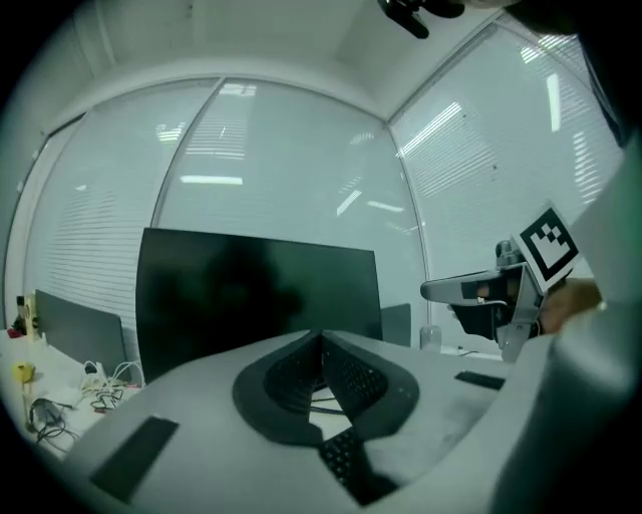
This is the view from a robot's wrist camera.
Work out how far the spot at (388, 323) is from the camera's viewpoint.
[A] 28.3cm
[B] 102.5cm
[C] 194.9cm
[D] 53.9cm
D
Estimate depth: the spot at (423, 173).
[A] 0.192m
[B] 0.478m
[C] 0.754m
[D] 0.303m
C
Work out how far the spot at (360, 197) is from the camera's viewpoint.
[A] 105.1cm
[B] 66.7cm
B
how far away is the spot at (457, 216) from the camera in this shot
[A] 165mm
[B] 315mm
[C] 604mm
C
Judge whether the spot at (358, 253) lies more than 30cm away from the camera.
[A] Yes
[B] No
A
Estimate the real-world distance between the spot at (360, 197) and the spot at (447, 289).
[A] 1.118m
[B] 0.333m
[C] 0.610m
C
